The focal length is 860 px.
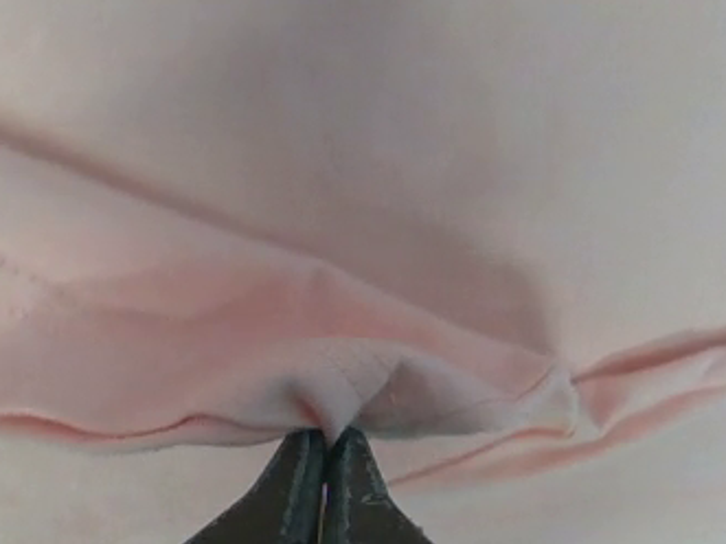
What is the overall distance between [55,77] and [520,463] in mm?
138

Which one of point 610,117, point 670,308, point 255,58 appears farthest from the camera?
point 670,308

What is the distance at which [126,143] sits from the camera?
14.8cm

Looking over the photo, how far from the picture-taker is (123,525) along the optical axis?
179 millimetres

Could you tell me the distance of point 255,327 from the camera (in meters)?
0.17

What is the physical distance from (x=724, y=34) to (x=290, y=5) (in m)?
0.09

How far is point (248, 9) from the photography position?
0.15 m

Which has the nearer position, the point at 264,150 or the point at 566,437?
the point at 264,150

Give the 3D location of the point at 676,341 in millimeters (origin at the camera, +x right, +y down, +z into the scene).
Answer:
(77, 17, 211)

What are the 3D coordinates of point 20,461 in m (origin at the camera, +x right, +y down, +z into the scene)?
(-0.067, 0.037, 0.165)

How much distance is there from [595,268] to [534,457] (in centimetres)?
5.1

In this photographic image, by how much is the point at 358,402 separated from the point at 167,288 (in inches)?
1.63

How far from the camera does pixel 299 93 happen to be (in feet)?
0.51

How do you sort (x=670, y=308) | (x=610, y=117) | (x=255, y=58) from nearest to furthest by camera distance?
(x=255, y=58) < (x=610, y=117) < (x=670, y=308)

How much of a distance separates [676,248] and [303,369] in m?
0.10

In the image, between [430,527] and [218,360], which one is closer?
[218,360]

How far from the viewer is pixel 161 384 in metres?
0.16

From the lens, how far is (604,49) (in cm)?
17.1

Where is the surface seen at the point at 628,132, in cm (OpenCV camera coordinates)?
(5.5, -2.9, 18.0)

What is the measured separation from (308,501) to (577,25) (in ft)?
0.35

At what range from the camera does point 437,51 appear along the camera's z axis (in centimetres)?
16.0

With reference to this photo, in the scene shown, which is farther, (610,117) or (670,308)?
(670,308)

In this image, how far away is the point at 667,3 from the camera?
0.17 meters
